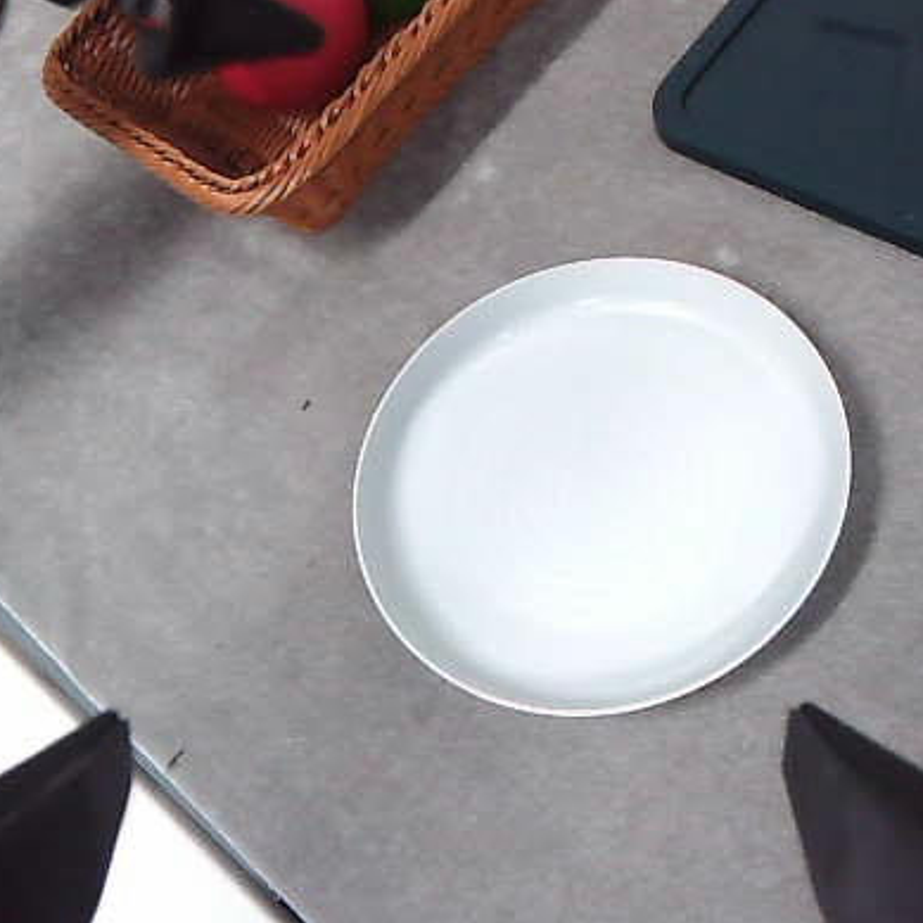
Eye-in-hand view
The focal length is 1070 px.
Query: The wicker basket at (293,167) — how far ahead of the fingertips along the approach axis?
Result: 0.359 metres
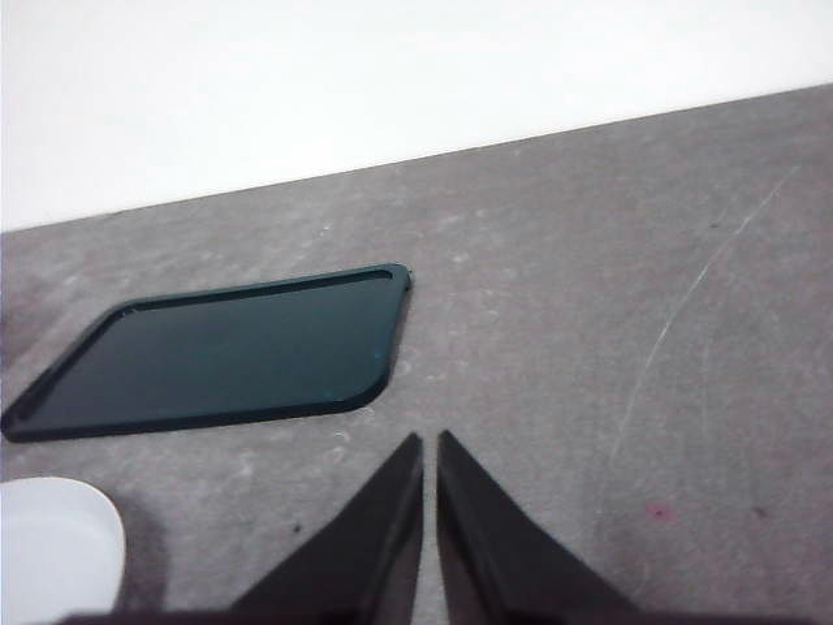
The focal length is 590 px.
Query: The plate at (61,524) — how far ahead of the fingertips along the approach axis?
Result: 0.133 metres
